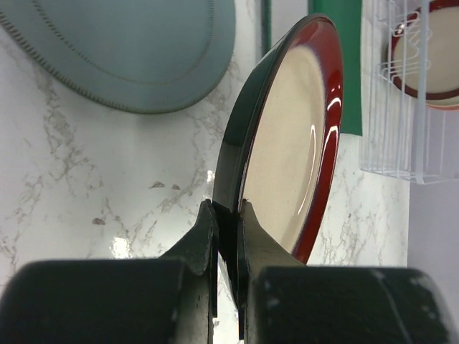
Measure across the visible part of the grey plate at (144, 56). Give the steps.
Real span ≈ 18.2 cm
Endpoints: (31, 56), (230, 56)
Span in the image = 230 − 31 = 199 px
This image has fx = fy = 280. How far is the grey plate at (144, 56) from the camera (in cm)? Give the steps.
Distance = focal length × real span ÷ span in the image = 280 × 18.2 ÷ 199 = 25.6 cm
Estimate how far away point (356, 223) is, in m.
0.57
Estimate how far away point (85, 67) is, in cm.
21.5
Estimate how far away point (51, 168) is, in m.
0.21
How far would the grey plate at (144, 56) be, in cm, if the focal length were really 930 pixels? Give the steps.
Distance = focal length × real span ÷ span in the image = 930 × 18.2 ÷ 199 = 85.1 cm
